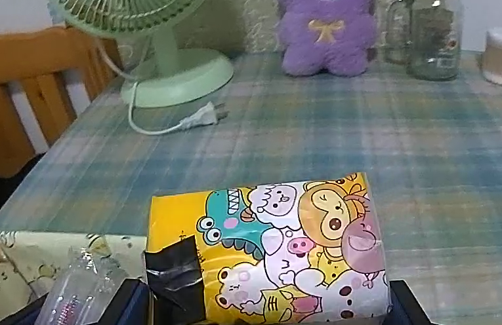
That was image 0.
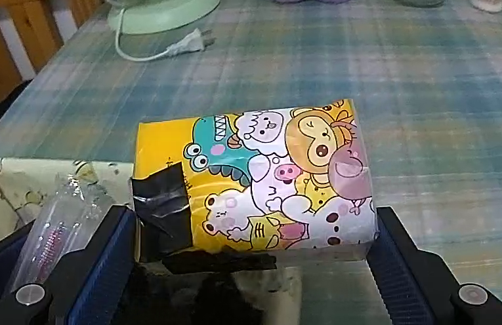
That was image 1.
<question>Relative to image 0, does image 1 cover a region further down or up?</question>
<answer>down</answer>
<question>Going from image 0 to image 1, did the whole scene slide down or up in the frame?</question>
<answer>up</answer>
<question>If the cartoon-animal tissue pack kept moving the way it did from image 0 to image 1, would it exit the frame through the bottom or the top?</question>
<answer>the top</answer>
